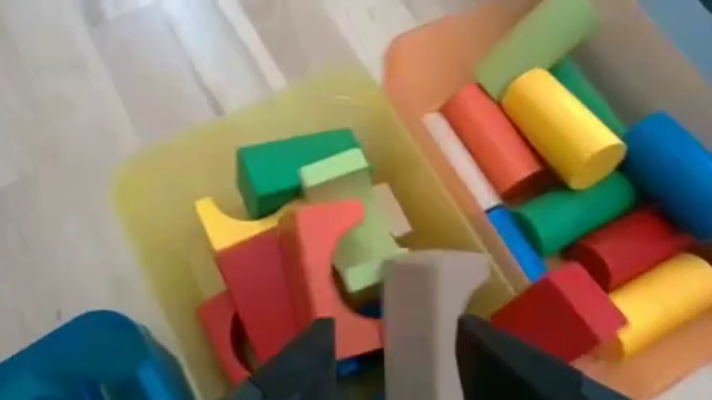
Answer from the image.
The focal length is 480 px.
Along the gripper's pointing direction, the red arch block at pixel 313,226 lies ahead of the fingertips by 8.6 centimeters.
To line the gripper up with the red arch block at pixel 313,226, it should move 2.4 centimeters left and 0.4 centimeters up.
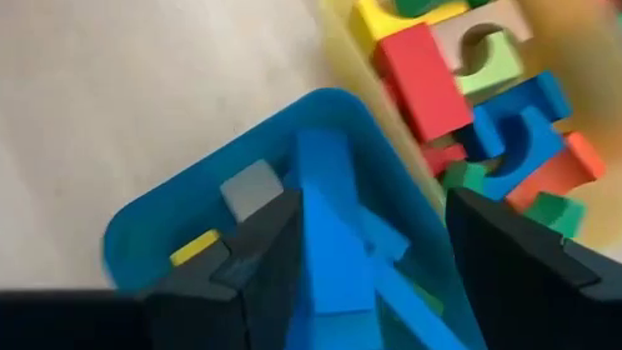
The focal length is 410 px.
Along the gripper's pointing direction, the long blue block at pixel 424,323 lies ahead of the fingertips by 5.8 centimeters.
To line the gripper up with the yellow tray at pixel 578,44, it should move 12.5 centimeters right and 2.8 centimeters up.
